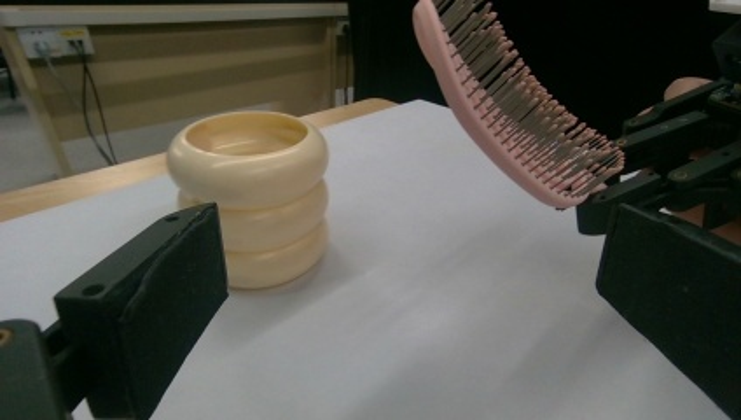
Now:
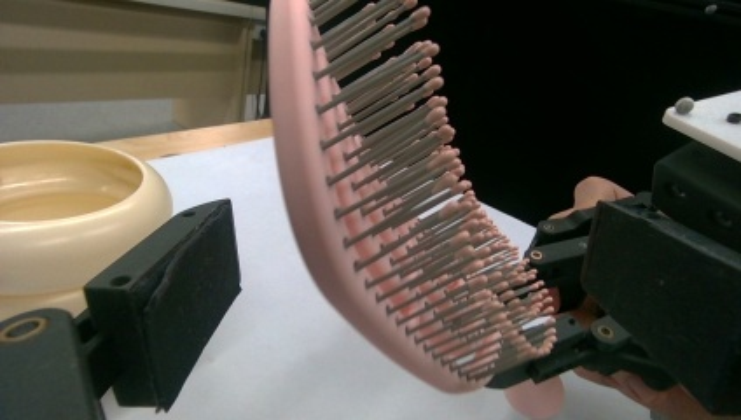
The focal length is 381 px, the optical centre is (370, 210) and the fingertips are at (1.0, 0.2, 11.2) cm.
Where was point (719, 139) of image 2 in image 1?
out of view
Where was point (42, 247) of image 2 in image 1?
[253, 174]
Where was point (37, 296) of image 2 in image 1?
[255, 211]
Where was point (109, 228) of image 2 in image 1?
[287, 163]
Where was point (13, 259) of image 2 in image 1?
[242, 182]
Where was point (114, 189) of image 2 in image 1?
[281, 144]
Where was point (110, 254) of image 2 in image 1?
[295, 181]
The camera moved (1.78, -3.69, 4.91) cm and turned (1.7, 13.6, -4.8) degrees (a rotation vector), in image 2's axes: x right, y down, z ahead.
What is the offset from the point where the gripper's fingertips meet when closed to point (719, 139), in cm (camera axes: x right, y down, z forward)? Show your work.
Same point in image 1: out of view, so can't triangulate
Depth by eye ≈ 13.8 cm
Right of the camera ≈ 12.8 cm
Down from the camera ≈ -2.6 cm
Offset = (right, down, depth) - fingertips = (12.8, -2.6, 13.8) - (1.0, 0.2, 11.2) = (11.8, -2.8, 2.6) cm
If I closed now, would that point be between the fingertips? no
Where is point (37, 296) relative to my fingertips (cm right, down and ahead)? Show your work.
Same point in image 1: (255, 211)
Lens distortion: small
Corrected for the turn = (255, 211) rotated by (-1.7, -13.6, 4.8) degrees = (146, 208)
Shift in x = 146 - 37 = 109 px
Pixels from centre = 146 - 370 = -224 px
Depth = (focal length * move right - pixels from centre * move ahead) / shift = (381 * 1.78 - (-224) * 4.91) / 109 = (678.18 - (-1099.84)) / 109 = 1778.02 / 109 = 16.3 cm
Right of the camera ≈ -14.4 cm
Down from the camera ≈ 3.7 cm
Offset = (right, down, depth) - fingertips = (-14.4, 3.7, 16.3) - (1.0, 0.2, 11.2) = (-15.4, 3.5, 5.1) cm
If I closed now, would that point be between the fingertips? no
